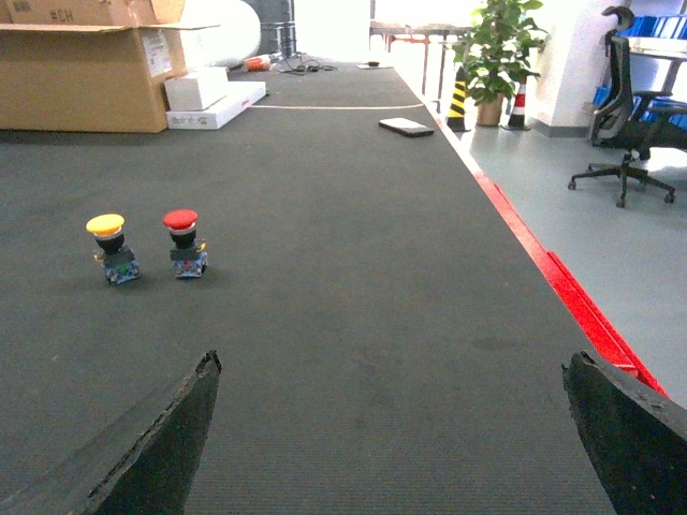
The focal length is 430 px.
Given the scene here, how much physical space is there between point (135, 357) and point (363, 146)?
771 millimetres

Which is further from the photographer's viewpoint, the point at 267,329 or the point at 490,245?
the point at 490,245

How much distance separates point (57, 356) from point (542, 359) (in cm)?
46.2

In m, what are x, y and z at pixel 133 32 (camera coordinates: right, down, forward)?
(-0.512, -0.551, 1.008)

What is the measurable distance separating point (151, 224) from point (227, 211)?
4.55 inches

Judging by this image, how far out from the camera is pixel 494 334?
0.444 meters

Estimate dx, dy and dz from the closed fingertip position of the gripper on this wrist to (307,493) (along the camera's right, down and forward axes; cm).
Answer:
(-4.0, 13.4, 19.8)

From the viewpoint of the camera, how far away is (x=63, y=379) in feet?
1.260

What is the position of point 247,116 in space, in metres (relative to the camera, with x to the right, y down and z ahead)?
(-0.318, -0.458, 1.308)

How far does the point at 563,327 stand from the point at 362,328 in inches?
8.31

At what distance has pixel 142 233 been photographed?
63.3cm

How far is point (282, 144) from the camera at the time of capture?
41.52 inches

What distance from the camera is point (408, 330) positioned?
0.448 meters

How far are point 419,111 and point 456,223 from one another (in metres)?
0.814

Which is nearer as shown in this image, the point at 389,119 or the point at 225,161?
the point at 225,161

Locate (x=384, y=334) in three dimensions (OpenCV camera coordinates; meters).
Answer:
(0.033, 0.069, 0.441)

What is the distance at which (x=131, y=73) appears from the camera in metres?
1.051

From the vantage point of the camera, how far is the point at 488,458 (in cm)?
32.2

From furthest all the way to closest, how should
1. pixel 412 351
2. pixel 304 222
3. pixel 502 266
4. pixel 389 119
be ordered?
pixel 389 119, pixel 304 222, pixel 502 266, pixel 412 351

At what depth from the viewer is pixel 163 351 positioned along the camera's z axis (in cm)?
41.6

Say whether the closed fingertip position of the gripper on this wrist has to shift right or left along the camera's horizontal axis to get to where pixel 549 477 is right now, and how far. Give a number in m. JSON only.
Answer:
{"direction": "right", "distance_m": 0.133}

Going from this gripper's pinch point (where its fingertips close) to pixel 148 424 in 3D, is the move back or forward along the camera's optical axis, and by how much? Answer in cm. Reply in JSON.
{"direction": "back", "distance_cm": 2.7}

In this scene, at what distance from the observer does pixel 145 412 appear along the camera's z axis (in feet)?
0.254

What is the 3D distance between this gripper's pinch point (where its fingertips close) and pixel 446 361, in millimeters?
325

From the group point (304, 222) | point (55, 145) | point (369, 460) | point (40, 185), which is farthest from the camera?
point (55, 145)

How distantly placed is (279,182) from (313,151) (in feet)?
0.689

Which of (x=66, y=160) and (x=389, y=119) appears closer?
(x=66, y=160)
